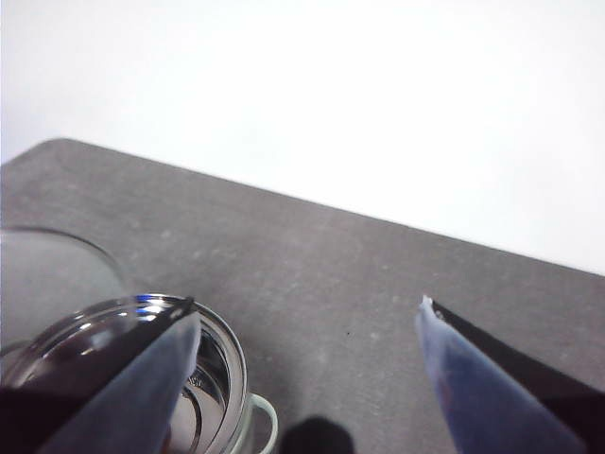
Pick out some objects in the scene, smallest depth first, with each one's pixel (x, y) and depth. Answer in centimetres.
metal pot: [213, 413]; 49.6 cm
transparent lid: [47, 276]; 67.8 cm

